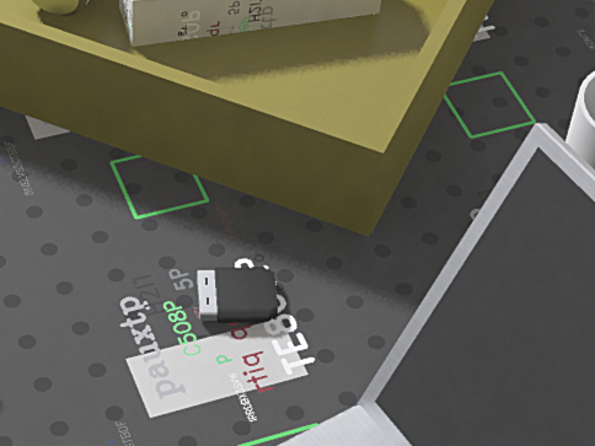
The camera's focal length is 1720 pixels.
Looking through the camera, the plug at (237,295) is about 1.02 metres away.
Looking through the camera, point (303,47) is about 1.19 metres away.
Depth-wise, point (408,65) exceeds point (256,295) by 0.16 metres.
